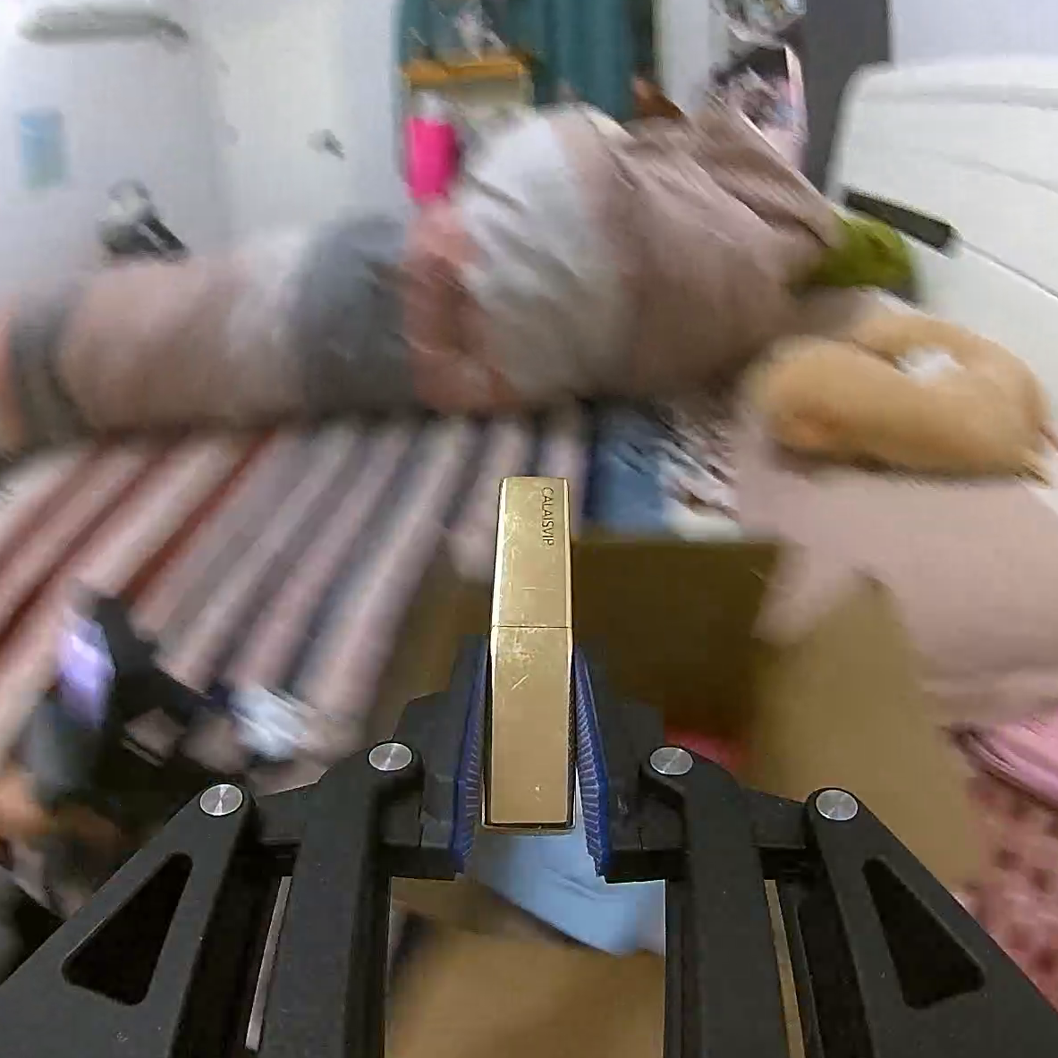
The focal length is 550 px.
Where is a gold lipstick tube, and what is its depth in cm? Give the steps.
Pixel: (531, 647)
Opposite edges: (489, 653), (571, 656)
Size in the image = sqrt((571 - 489)**2 + (656 - 653)**2) = 82 px
True size ~ 1.8 cm
Depth = focal length * true size / size in the image = 550 * 1.8 / 82 = 12.1 cm
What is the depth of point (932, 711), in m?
0.15
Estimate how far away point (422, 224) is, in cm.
61.3
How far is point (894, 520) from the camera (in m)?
0.35
